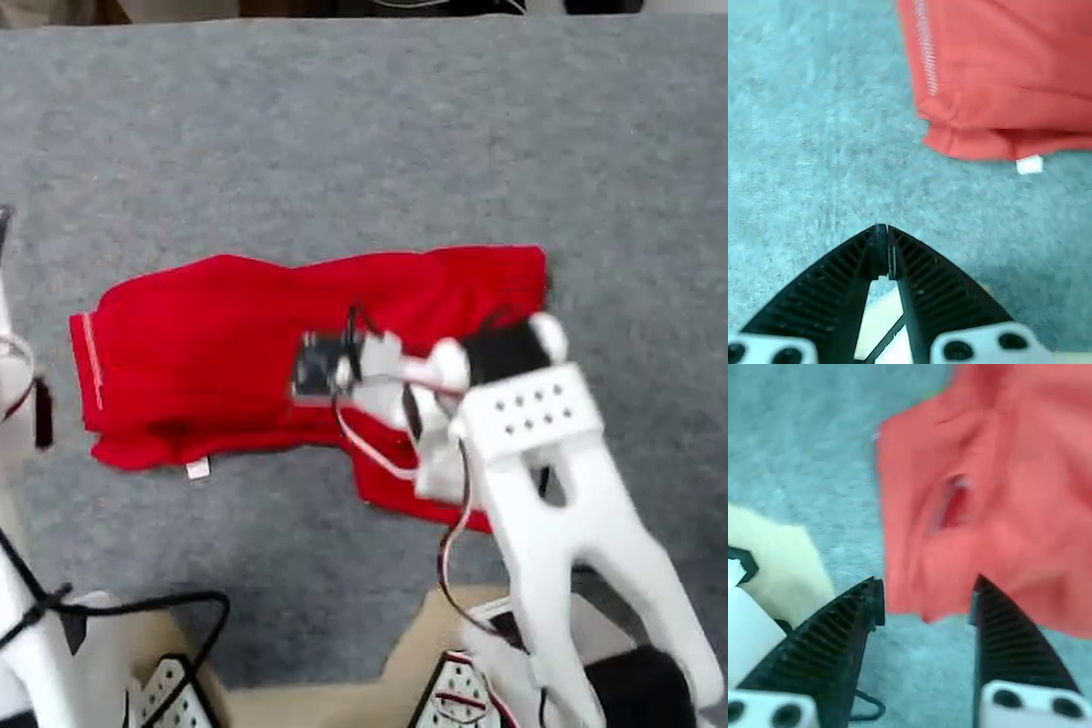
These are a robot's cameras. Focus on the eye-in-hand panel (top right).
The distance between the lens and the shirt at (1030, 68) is 8 in.
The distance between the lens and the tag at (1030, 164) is 9 in.
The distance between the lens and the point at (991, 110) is 8 in.
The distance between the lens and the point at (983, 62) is 8 in.
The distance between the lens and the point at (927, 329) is 3 in.
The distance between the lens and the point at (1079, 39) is 8 in.
